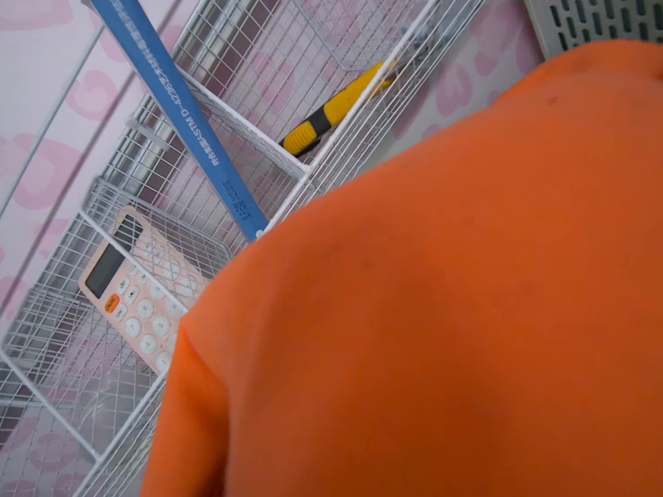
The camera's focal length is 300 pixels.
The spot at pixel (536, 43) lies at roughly 382 millimeters from the camera.
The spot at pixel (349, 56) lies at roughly 298 millimeters from the camera.
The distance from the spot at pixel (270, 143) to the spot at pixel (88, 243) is 202 millimeters.
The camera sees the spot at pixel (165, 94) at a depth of 135 millimeters.
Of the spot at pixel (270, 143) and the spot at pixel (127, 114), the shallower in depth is the spot at pixel (270, 143).
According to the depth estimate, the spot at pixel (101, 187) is 229 millimeters from the camera.
